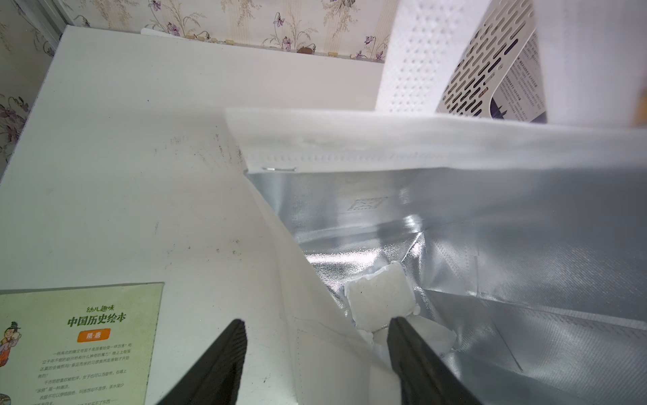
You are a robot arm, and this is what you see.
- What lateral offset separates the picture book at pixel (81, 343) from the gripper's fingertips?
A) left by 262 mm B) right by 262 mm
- A
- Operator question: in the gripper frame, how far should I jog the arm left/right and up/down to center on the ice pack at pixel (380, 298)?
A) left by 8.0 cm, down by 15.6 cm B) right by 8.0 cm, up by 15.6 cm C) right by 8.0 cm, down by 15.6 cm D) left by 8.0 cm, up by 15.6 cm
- C
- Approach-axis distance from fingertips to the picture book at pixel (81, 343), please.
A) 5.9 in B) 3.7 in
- B
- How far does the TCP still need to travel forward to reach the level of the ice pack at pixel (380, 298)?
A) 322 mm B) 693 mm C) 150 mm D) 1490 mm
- C
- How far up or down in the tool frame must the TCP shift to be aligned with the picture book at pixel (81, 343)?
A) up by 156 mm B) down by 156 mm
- B
